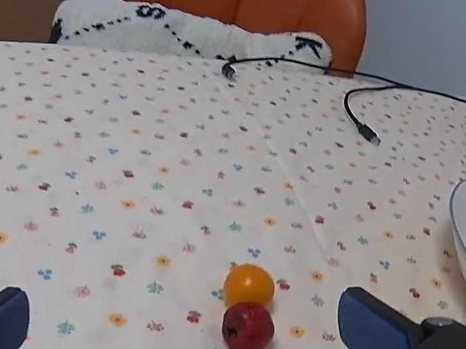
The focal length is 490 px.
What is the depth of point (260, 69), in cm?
53.4
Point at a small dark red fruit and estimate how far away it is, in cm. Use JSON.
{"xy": [248, 328], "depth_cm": 21.0}
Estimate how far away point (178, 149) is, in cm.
35.9
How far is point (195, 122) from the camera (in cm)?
39.9
